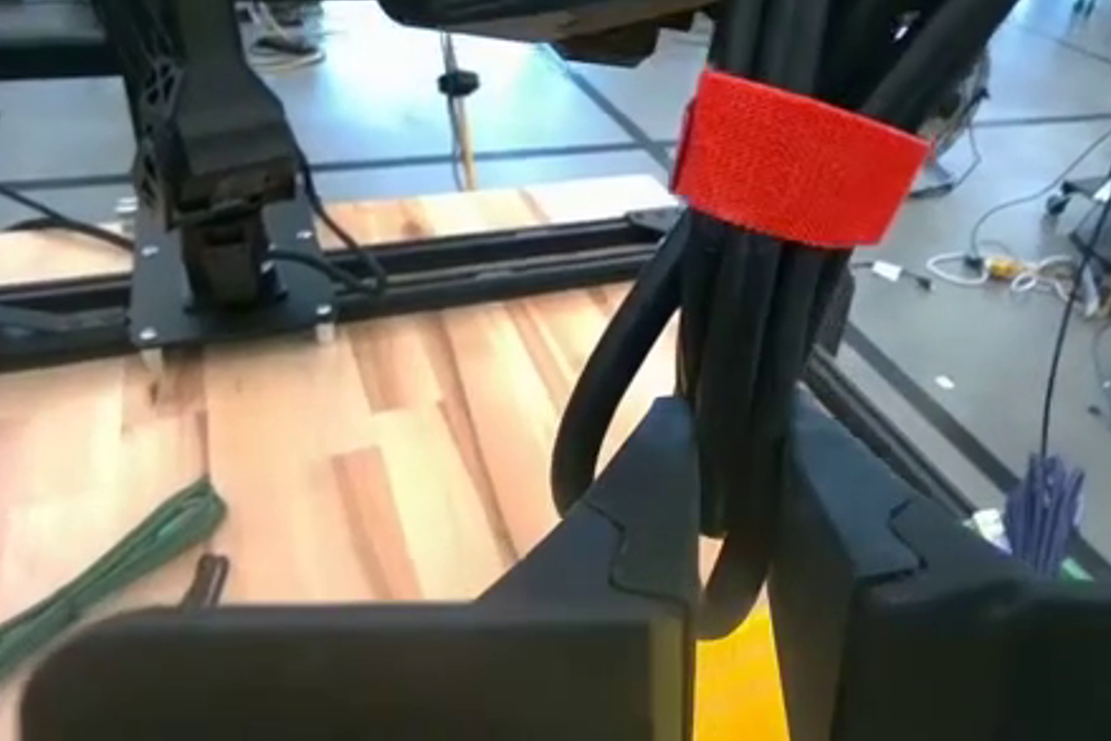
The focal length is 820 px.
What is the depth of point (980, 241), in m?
2.727
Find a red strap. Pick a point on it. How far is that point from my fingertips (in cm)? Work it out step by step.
Where the fingertips would meet: pixel (720, 430), depth ≈ 10.9 cm
Red strap: pixel (800, 160), depth ≈ 8.5 cm
Forward = object depth - fingertip depth = 8.5 - 10.9 = -2.4 cm
Right of the fingertips ≈ 0.6 cm
Down from the fingertips ≈ -3.2 cm
Total distance = sqrt(forward^2 + right^2 + down^2) = sqrt((-2.4)^2 + 0.6^2 + (-3.2)^2) = 4.0 cm
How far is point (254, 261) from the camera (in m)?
0.544
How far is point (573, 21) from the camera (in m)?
0.125
